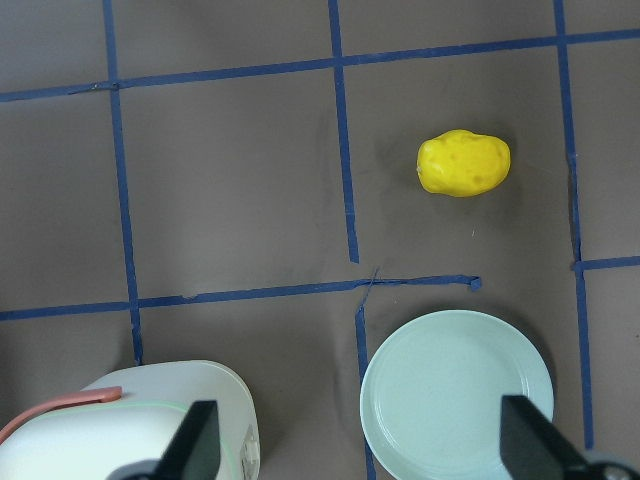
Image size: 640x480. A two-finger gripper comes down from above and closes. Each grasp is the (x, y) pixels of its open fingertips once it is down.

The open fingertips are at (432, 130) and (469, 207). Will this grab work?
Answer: Yes

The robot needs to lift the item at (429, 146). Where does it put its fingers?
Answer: [[451, 206], [468, 123]]

